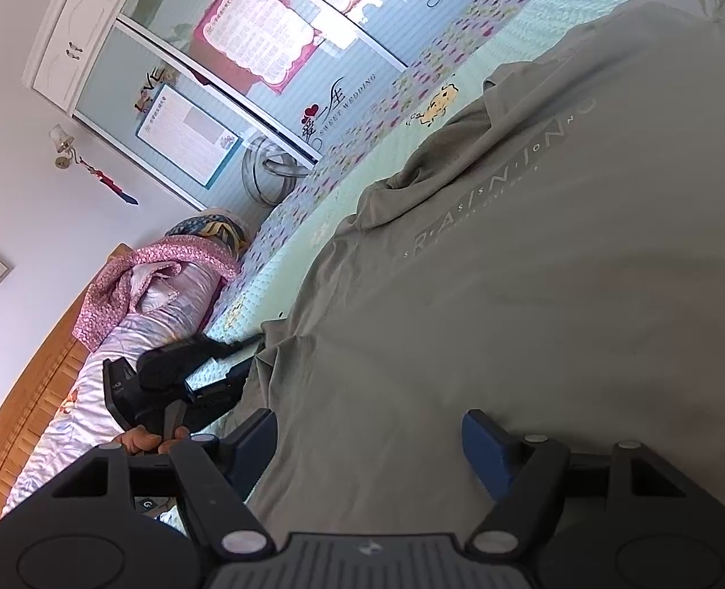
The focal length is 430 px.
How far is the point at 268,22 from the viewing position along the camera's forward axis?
1844mm

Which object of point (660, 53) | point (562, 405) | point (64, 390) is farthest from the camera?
point (64, 390)

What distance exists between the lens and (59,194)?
1853mm

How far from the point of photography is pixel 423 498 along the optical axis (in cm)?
14.0

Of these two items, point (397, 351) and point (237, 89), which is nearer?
point (397, 351)

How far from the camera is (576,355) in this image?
0.132m

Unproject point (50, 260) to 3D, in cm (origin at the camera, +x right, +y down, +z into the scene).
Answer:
(-149.3, -18.6, 163.9)

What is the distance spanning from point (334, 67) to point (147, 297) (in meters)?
1.494

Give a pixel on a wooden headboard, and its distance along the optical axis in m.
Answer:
(22, 412), 1.116 m

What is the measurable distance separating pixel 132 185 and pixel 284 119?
1004mm

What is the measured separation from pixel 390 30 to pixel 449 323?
6.958ft

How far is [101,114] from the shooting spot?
2.188 meters

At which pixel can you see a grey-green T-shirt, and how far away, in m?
(571, 299), 0.145 m

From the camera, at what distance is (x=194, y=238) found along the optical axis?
1.382 metres

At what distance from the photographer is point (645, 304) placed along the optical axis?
11.7 cm

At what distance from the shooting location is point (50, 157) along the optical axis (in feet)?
6.268

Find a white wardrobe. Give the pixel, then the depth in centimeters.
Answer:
[234,58], 197.4 centimeters

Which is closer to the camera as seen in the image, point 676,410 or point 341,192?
point 676,410

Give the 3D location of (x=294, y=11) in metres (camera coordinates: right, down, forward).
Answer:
(-0.349, -1.446, 1.805)

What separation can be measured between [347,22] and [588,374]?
220.9 centimetres
